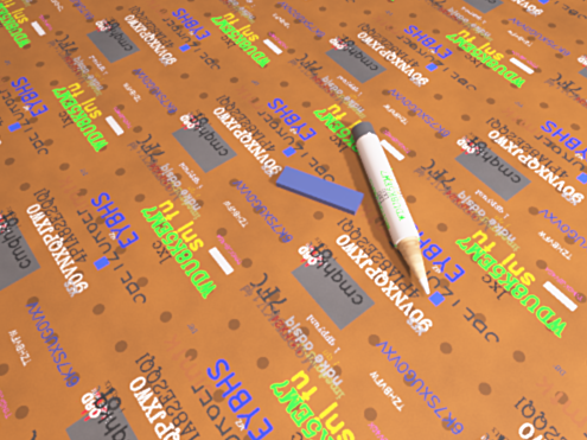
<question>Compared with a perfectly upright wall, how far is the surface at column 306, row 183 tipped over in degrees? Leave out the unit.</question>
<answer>90</answer>
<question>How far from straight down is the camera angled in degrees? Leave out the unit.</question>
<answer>33</answer>
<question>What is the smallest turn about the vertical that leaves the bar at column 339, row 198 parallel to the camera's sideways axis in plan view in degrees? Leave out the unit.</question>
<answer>26</answer>
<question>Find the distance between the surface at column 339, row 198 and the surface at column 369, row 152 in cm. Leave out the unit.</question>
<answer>4</answer>
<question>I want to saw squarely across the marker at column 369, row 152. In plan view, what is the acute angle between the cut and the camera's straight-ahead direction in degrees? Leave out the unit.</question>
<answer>77</answer>
